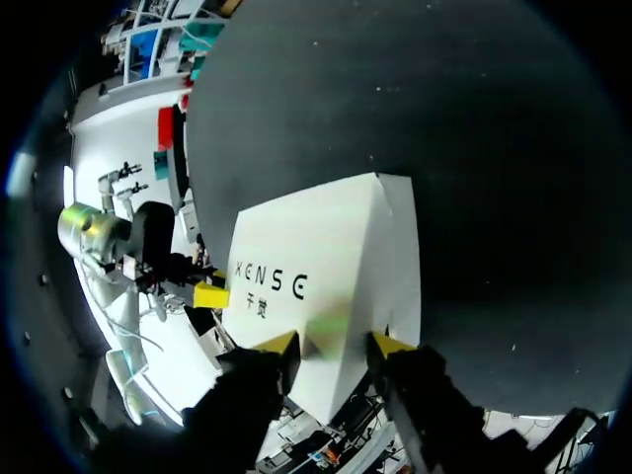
Q: Report the depth value at pixel (182,365). (in mm) Tell me briefly.
A: 2448 mm, roughly.
Q: Report the depth value at pixel (412,334). (in mm) Tell me briefly.
A: 141 mm, roughly.
Q: Report the depth value at pixel (443,98). (in mm) Tell me briefly.
A: 86 mm, roughly.
Q: Report the depth value at pixel (406,235). (in mm) Tell me briefly.
A: 120 mm, roughly.
Q: Report the depth value at pixel (161,330). (in mm) Tell me briefly.
A: 2269 mm, roughly.
Q: Report the depth value at pixel (194,250). (in mm) Tell me briefly.
A: 2643 mm, roughly.
Q: Estimate depth: pixel (398,239). (in mm) Tell me briefly.
A: Close to 115 mm.
Q: Measure pixel (194,250) to pixel (412,334), straight line. (in mm) Tell me briefly.
A: 3284 mm
